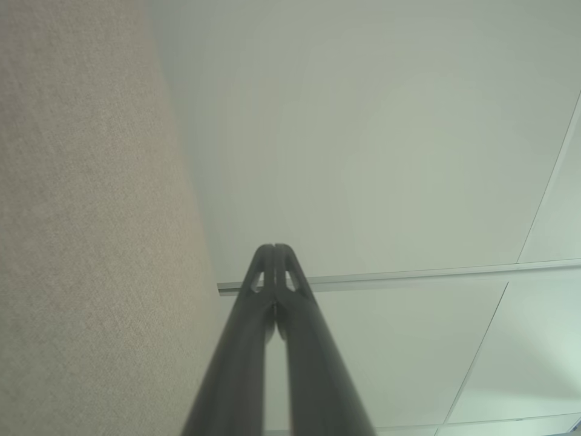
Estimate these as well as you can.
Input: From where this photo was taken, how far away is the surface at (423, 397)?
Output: That's 931 millimetres.
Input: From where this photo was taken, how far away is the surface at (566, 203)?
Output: That's 635 millimetres.
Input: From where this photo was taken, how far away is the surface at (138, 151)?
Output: That's 277 millimetres.
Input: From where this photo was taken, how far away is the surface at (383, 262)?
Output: That's 692 millimetres.
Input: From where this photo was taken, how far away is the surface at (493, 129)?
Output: That's 563 millimetres.
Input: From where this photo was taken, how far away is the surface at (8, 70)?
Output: That's 146 millimetres.
